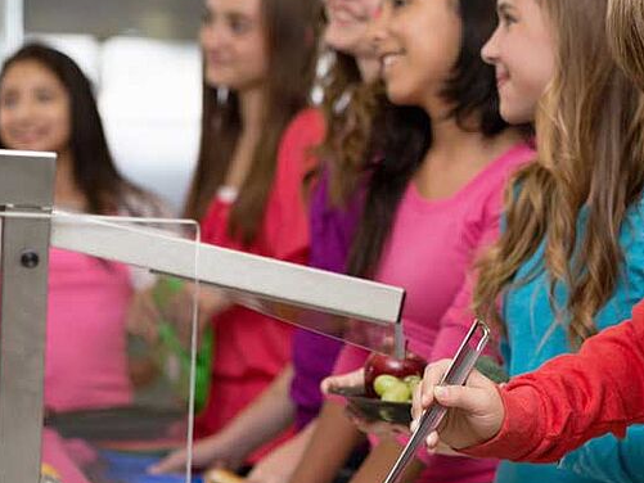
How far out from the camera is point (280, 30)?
12.3 ft

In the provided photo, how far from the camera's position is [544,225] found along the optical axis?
6.64ft

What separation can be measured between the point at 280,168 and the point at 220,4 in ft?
1.67

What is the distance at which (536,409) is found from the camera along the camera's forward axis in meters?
1.56

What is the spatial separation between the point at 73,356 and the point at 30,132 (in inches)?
33.5

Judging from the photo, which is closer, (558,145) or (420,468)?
(558,145)

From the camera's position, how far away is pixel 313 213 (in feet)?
10.00

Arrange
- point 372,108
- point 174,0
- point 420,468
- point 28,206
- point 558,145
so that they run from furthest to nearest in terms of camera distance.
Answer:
1. point 174,0
2. point 372,108
3. point 420,468
4. point 558,145
5. point 28,206

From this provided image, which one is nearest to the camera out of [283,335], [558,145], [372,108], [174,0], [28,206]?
[28,206]

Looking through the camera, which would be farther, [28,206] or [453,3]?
[453,3]

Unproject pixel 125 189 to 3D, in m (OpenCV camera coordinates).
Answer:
(-0.45, -0.12, 3.75)

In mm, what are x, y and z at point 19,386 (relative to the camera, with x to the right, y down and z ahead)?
(-219, 106, 1190)

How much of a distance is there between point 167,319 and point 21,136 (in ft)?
4.22

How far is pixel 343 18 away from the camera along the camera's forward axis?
10.7 ft

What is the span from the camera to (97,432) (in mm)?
2783

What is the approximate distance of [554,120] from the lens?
1.97m

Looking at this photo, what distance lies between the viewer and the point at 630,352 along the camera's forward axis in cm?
166

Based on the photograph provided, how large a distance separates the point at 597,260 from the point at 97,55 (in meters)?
3.92

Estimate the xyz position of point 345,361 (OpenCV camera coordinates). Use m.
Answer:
(0.03, 0.17, 2.33)

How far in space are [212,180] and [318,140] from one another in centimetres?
47

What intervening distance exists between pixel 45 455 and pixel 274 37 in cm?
161

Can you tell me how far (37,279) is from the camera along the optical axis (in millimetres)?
1189

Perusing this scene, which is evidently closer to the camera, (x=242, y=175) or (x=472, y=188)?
(x=472, y=188)
